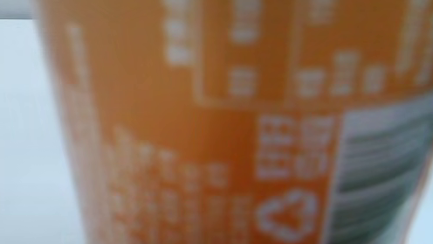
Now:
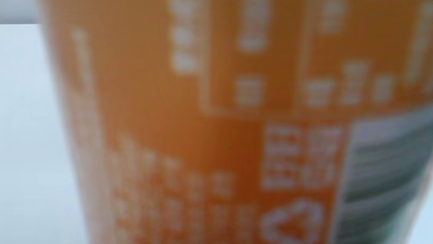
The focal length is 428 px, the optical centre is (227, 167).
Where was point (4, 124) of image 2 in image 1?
[3, 120]
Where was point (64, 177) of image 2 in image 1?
[62, 174]
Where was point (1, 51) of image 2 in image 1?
[0, 46]
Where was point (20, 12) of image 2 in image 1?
[20, 8]
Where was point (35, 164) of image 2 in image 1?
[33, 161]
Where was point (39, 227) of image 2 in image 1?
[37, 225]
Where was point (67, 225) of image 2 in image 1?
[65, 223]
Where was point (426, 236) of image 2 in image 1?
[425, 239]
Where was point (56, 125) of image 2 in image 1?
[55, 122]
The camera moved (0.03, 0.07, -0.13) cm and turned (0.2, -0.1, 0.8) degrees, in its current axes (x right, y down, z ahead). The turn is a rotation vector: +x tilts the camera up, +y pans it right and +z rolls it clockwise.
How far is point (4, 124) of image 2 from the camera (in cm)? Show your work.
Same point in image 1: (3, 120)
Lens distortion: small
With the camera's turn undone = (3, 120) rotated by (-0.2, 0.1, -0.8) degrees = (3, 125)
Parallax in x = 3 − 4 = -1 px, too small to triangulate
Estimated depth ≈ 36.8 cm
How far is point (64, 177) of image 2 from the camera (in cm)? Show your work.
Same point in image 1: (62, 174)
Lens distortion: small
With the camera's turn undone = (62, 174) rotated by (-0.2, 0.1, -0.8) degrees = (63, 178)
Parallax in x = 63 − 64 = -1 px, too small to triangulate
Estimated depth ≈ 30.2 cm
